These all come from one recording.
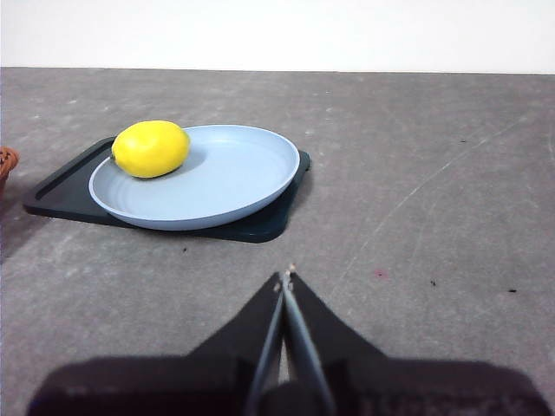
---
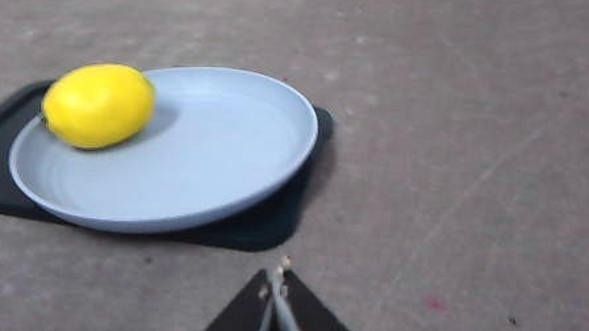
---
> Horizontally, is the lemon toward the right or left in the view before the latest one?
left
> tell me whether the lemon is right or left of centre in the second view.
left
